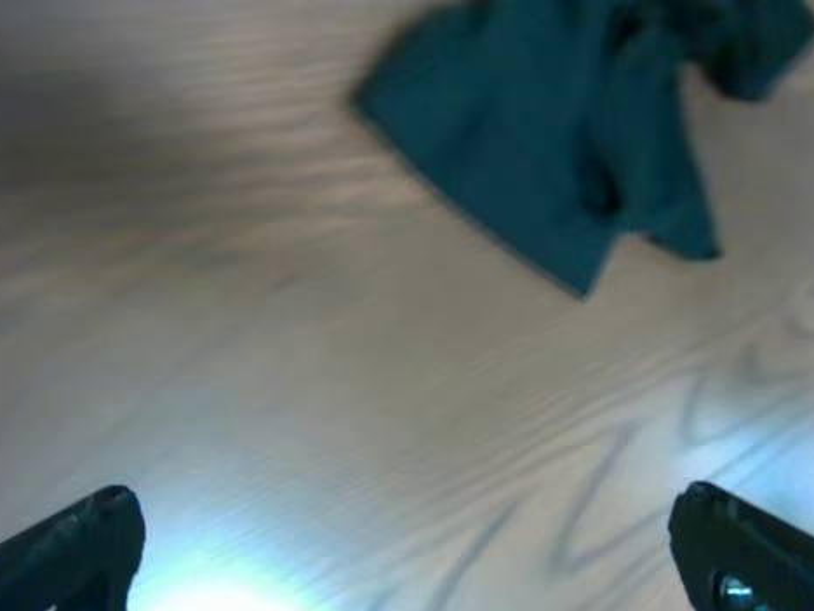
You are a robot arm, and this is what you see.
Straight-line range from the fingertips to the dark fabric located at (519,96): 311 mm.
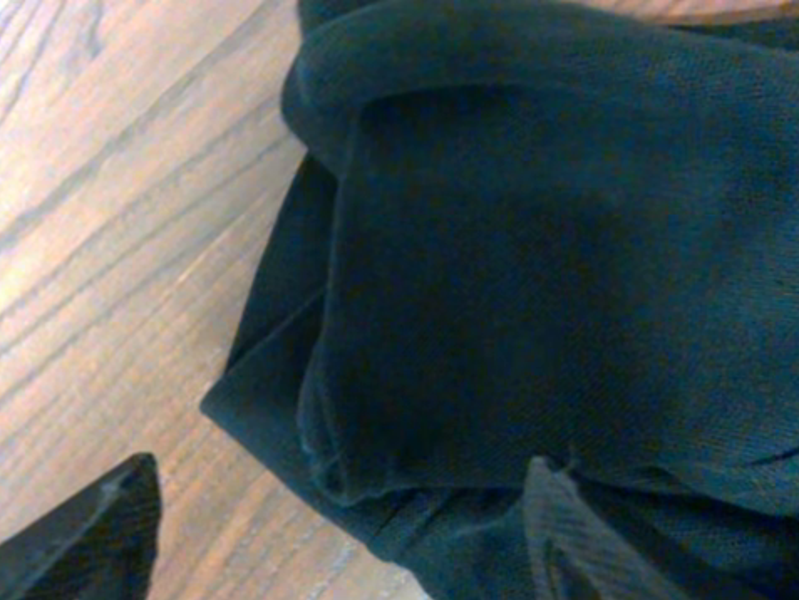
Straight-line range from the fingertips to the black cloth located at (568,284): 78 mm.
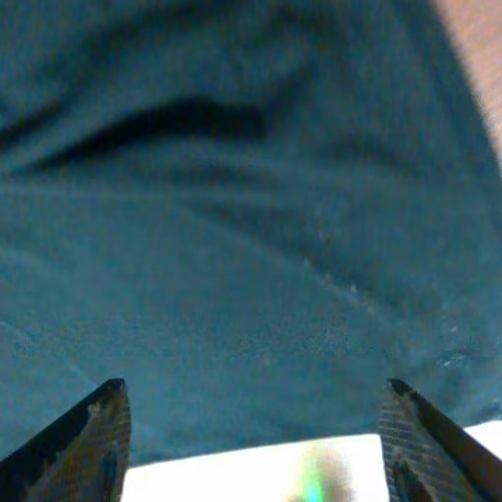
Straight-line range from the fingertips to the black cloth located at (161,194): 143 mm.
